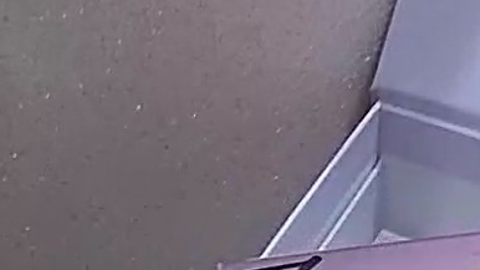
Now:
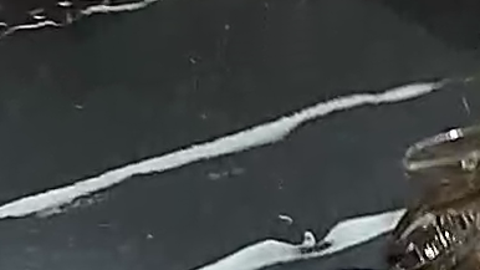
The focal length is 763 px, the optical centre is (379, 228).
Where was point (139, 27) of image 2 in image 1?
out of view
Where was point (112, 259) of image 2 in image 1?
out of view
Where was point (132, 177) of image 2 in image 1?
out of view
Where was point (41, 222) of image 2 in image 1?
out of view
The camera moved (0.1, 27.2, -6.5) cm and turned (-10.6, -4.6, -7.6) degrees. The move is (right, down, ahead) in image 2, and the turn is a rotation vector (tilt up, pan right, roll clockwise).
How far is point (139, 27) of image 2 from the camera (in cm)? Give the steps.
Match in image 1: out of view, so can't triangulate
Depth by eye ≈ 16.9 cm
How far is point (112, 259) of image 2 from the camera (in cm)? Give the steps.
Match in image 1: out of view, so can't triangulate
Depth by eye ≈ 13.8 cm
